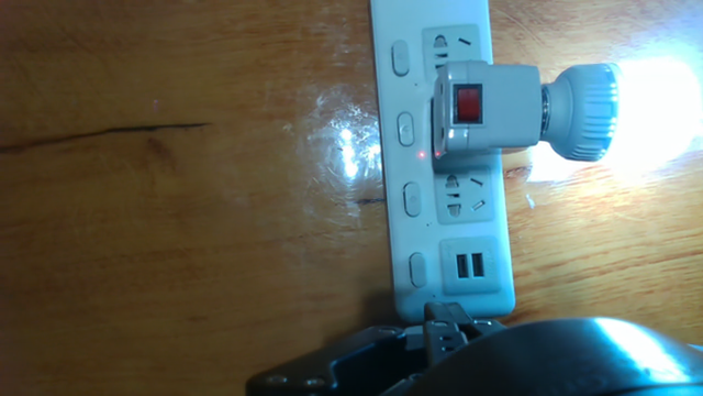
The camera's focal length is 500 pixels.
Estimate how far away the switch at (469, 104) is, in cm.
22.9
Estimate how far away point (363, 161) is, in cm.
32.7
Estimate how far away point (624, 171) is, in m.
0.322
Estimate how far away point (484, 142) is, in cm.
23.5
